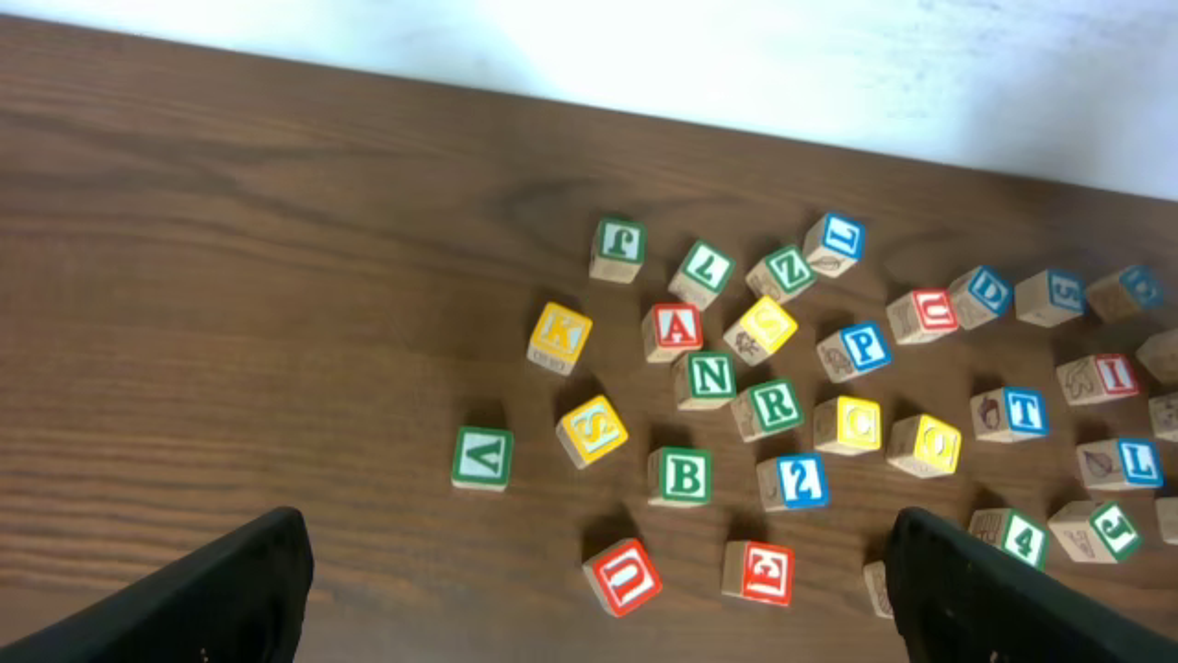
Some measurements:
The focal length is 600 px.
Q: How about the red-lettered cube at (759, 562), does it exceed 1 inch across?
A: yes
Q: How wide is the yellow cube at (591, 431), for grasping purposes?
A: approx. 1.4 inches
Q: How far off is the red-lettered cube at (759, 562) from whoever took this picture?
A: approx. 13.2 inches
